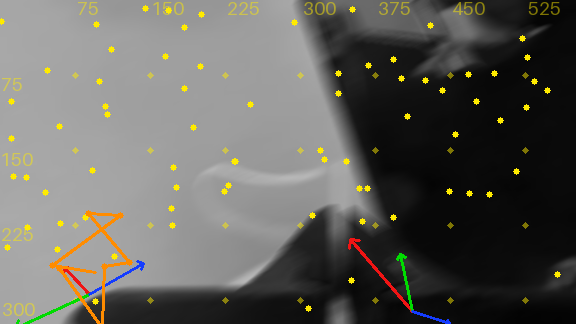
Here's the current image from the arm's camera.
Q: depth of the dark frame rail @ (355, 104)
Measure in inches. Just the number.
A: 15.2
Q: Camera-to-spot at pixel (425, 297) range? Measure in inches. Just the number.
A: 1.6
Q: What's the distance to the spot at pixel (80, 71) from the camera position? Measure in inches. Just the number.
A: 11.9
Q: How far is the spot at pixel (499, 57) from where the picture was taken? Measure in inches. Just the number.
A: 27.2
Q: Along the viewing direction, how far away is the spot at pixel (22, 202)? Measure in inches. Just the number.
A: 9.6
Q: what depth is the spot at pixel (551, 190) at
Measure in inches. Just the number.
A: 22.7
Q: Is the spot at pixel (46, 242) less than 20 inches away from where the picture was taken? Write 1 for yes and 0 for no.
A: 1
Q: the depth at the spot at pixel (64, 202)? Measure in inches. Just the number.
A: 9.9
